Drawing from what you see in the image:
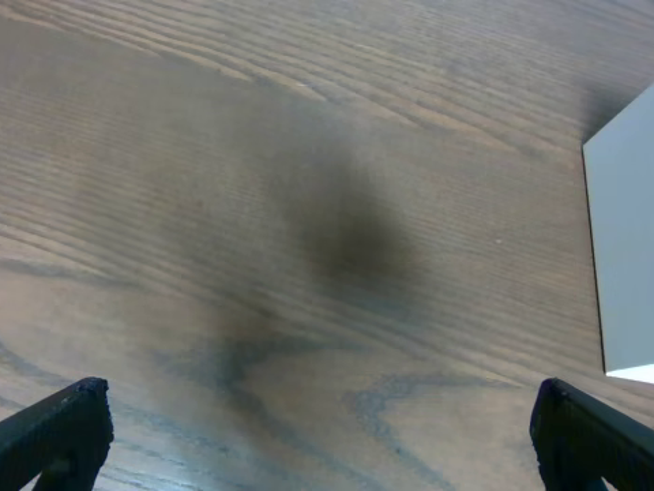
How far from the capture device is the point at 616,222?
0.310 m

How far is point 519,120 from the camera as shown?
0.371 metres

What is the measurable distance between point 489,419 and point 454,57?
0.964ft

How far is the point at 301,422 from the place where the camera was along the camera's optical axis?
25.7cm

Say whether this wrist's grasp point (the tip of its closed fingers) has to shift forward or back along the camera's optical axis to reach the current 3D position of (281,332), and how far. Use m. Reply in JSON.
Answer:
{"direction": "forward", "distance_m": 0.181}

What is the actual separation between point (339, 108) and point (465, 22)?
162mm

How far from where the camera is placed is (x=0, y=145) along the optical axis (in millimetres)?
297

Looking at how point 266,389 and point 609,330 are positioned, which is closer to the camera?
point 266,389

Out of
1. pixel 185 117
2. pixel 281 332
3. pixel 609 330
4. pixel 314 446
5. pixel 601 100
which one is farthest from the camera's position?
pixel 601 100

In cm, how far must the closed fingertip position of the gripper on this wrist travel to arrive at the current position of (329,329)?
18.6

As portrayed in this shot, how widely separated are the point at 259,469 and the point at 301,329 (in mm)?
83

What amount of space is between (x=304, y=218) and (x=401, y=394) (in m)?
0.131

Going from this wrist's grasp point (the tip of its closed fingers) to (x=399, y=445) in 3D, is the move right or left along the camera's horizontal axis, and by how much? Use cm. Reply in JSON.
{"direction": "right", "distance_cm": 4.6}

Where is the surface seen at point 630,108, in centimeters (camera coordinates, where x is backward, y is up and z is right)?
(-31.8, 9.8, 21.6)

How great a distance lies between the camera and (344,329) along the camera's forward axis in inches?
11.10

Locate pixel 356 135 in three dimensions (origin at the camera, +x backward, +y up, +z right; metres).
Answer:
(-0.342, 0.084, 0.022)

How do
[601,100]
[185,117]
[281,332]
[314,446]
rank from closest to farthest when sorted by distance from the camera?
[314,446]
[281,332]
[185,117]
[601,100]

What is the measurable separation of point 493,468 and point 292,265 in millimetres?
173

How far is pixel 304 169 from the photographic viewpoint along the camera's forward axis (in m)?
0.324

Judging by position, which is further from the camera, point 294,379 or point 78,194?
point 78,194

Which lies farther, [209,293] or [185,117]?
[185,117]

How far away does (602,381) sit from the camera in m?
0.292

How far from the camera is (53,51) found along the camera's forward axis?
0.333m

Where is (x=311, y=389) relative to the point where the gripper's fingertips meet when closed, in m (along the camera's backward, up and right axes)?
(-0.170, -0.052, -0.006)

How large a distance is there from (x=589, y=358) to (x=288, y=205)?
228 mm

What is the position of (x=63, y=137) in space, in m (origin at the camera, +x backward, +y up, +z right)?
(-0.306, 0.077, -0.186)

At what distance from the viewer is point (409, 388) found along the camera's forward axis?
0.897ft
